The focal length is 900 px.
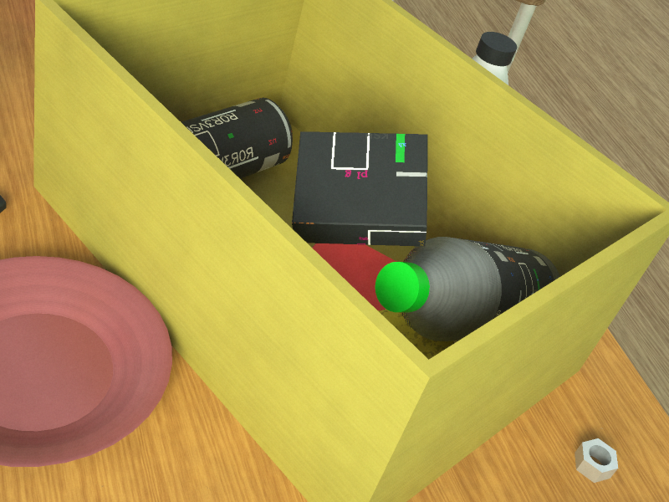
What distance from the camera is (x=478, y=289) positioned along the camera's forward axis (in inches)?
21.83

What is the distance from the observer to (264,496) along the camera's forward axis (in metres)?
0.568

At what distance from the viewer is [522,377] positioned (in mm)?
588

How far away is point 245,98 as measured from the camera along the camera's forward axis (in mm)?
820

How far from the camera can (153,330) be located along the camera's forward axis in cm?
61.8

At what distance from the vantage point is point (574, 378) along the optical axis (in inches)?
27.85

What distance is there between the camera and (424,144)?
1.903 feet

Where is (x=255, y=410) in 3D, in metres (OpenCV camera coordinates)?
(-0.051, 0.103, 0.582)

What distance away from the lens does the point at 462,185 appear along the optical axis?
727mm

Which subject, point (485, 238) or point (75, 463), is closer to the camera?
point (75, 463)

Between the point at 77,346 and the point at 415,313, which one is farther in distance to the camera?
the point at 77,346

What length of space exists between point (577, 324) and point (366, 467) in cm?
18.3

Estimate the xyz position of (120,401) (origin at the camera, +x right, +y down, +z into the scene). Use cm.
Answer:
(-13.9, 9.7, 58.3)

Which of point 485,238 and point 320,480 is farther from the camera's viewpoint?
point 485,238

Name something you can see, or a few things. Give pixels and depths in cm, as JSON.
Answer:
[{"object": "bottle", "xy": [460, 284], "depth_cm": 54.9}, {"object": "nut", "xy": [599, 453], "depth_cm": 65.0}]

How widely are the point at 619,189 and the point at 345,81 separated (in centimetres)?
27.0

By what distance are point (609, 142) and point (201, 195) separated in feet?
7.464

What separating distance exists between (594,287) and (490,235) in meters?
0.169
